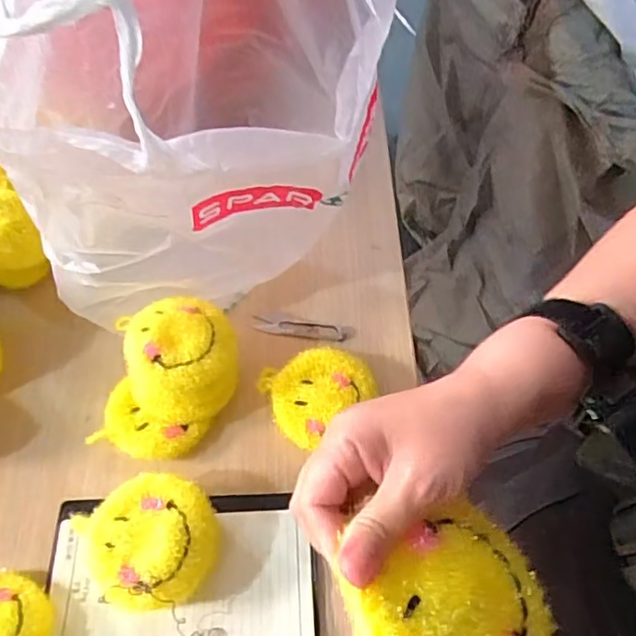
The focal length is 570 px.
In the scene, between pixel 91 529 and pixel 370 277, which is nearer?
pixel 91 529

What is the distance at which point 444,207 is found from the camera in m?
1.693

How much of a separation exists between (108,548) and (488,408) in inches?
15.80

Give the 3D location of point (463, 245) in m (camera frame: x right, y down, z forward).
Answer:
(0.298, -0.148, 1.171)

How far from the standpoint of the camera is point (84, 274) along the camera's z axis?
0.561 meters

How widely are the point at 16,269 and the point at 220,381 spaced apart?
0.276 meters

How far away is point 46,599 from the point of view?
1.725 ft

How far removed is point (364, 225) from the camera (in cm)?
75.6

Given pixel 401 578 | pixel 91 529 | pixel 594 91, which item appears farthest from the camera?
pixel 594 91

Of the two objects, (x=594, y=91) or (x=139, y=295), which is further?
(x=594, y=91)

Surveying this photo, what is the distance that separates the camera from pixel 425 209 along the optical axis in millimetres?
1728

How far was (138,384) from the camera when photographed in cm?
60.6

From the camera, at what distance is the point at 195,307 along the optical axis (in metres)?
0.619

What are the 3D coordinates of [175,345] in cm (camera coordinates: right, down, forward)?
(-14.5, 2.8, 58.1)

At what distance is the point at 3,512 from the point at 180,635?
0.224m

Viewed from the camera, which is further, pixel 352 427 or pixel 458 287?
pixel 458 287

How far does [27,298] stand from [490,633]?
645 mm

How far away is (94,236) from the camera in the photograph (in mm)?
527

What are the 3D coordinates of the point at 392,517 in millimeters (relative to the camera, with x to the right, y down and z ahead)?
(34, 90, 258)

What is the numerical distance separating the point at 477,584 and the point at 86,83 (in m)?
0.563

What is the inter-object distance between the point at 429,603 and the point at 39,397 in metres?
0.543

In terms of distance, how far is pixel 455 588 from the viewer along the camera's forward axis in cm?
25.9

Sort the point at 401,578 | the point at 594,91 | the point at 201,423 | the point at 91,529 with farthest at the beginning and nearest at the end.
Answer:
the point at 594,91
the point at 201,423
the point at 91,529
the point at 401,578
